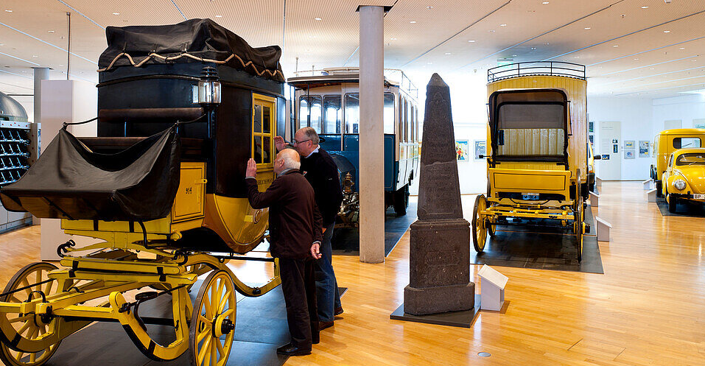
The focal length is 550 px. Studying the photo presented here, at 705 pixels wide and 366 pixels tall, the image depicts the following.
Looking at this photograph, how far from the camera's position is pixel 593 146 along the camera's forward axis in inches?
1005

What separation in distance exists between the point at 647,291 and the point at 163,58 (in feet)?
18.7

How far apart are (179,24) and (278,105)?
120cm

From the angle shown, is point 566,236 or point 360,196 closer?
point 360,196

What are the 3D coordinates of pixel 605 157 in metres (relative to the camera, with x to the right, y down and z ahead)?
(8.03, -0.80, 17.29)

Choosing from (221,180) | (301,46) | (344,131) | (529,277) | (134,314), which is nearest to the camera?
(134,314)

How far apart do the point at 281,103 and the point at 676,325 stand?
4.33 meters

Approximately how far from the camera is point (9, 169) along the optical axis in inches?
451

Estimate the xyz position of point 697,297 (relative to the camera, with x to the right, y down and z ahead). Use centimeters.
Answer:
(382, 127, 601)

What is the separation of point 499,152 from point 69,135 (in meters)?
7.70

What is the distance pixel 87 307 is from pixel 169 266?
0.55 metres

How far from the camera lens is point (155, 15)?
30.0ft

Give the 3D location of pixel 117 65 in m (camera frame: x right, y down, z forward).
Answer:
(-1.85, -0.93, 4.34)

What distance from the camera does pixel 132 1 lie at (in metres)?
8.28

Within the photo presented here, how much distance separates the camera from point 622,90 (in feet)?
68.3

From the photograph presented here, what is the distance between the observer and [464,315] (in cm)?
532

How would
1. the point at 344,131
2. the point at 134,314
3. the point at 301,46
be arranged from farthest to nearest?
the point at 301,46, the point at 344,131, the point at 134,314

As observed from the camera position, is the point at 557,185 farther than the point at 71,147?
Yes

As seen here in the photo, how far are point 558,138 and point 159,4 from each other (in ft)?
23.8

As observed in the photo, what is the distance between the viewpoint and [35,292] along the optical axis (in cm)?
397

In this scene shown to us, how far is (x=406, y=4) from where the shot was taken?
842cm

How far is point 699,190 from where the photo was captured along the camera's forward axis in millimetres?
12331

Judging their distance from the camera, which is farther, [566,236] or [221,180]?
[566,236]
